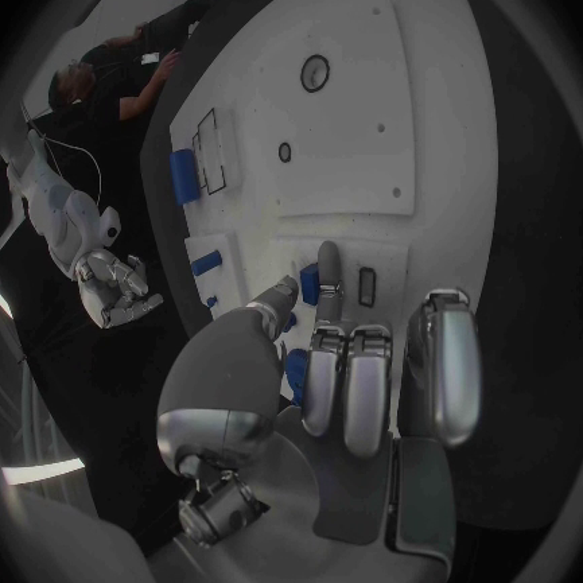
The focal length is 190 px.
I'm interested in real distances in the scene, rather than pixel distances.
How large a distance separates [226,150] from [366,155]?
0.432 feet

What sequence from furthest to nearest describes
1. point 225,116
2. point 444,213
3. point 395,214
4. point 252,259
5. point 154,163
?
point 154,163, point 252,259, point 225,116, point 395,214, point 444,213

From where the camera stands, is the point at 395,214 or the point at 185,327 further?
the point at 185,327

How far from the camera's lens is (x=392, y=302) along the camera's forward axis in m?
0.110

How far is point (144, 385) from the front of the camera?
504mm

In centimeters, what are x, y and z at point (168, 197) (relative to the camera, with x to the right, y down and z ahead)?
(-27.1, -17.0, 32.9)

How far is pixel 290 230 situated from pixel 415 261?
0.334 ft

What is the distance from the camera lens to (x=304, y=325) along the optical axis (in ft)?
0.621

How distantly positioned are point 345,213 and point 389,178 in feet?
0.126

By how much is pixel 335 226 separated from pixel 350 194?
26 mm

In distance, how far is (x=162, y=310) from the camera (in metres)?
0.571

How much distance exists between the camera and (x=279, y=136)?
120 mm

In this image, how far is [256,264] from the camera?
20.0 centimetres

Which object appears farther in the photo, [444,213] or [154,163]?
[154,163]

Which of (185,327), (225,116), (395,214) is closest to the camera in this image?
(395,214)

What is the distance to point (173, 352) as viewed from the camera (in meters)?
0.601

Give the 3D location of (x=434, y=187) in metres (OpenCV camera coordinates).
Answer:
(0.081, -0.049, 0.077)

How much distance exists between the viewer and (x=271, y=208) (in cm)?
15.9

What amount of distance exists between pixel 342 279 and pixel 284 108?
0.366ft

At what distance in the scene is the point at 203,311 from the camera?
39.4 centimetres

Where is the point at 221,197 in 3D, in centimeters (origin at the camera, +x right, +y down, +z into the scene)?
(-8.5, -9.2, 20.0)

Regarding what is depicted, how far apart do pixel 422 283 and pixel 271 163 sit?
133 mm

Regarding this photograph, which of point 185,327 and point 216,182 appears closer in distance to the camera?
point 216,182
